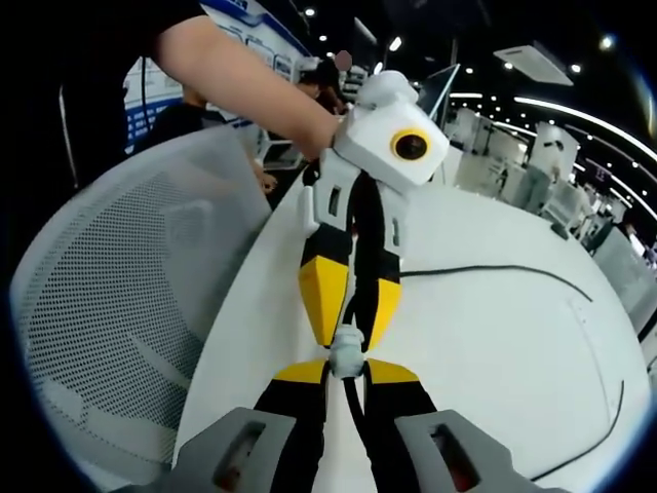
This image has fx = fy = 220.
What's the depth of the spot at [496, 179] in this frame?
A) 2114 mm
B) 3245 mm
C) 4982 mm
B
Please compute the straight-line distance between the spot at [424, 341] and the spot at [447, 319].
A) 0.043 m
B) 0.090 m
A
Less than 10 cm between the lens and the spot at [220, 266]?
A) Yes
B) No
B
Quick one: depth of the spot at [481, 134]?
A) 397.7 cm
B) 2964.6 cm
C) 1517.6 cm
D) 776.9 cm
A
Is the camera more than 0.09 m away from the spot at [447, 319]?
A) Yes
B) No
A
